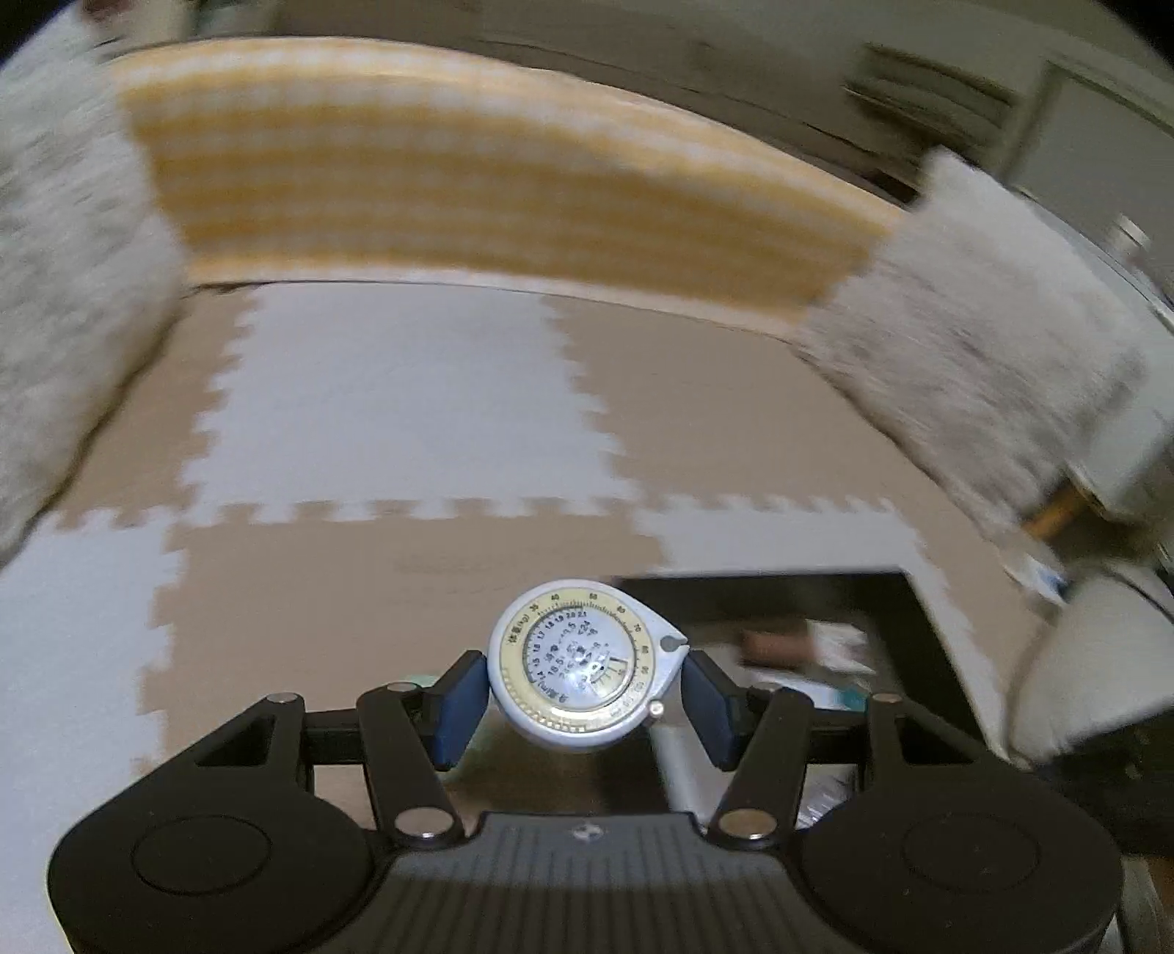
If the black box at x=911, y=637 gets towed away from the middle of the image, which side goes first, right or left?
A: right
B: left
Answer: A
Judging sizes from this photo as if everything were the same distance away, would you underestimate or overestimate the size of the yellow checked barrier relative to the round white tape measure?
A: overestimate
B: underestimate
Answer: B
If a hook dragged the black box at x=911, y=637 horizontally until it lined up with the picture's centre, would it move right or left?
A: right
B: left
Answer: B
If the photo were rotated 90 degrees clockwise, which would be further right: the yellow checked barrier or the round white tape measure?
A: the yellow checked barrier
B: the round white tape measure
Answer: A
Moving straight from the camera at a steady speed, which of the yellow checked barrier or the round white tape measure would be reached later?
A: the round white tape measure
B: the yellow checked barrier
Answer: B
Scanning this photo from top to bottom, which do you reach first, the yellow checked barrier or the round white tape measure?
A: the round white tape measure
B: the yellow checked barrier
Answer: B
